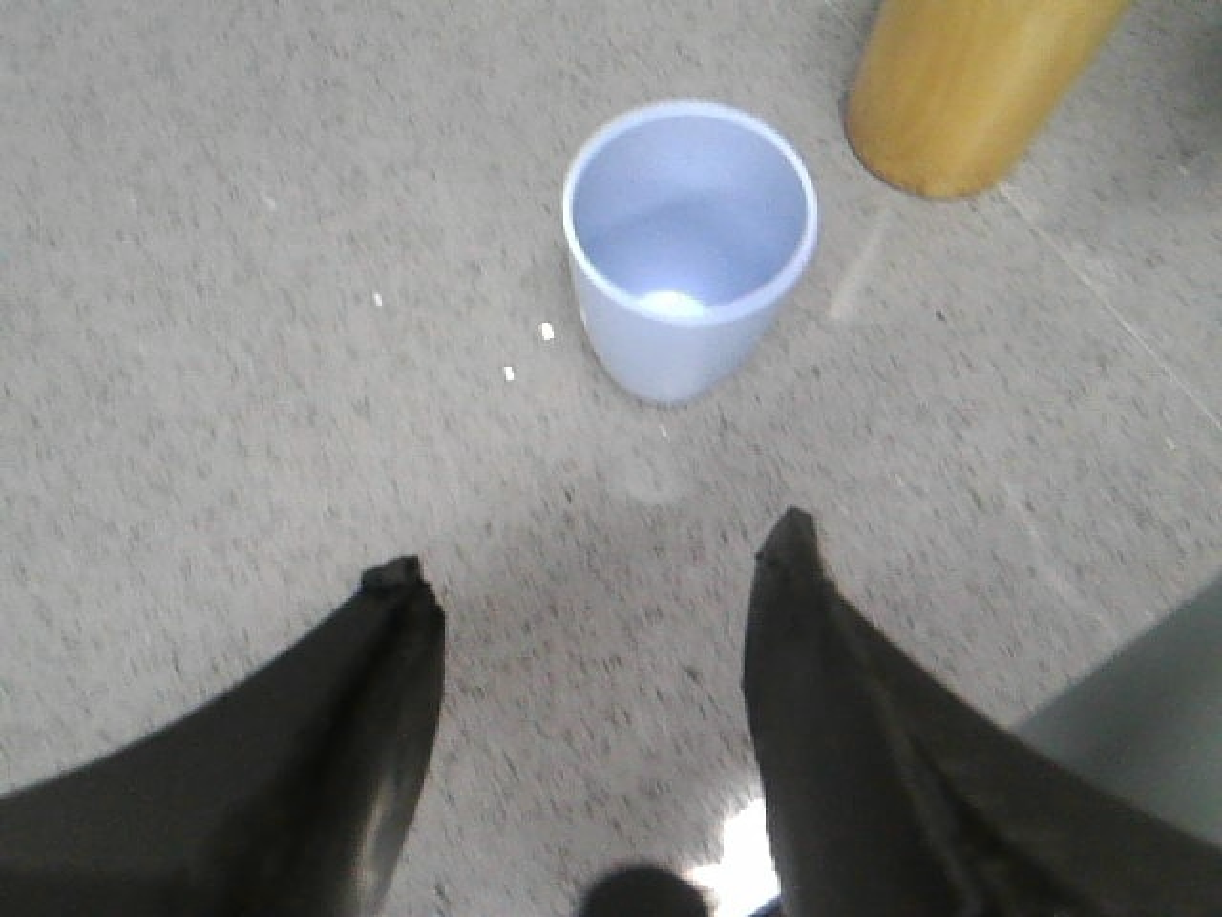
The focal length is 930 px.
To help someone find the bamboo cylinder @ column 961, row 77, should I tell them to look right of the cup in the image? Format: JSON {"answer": "yes"}
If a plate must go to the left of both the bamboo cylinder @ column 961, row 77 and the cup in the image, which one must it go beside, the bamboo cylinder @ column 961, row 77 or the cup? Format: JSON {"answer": "the cup"}
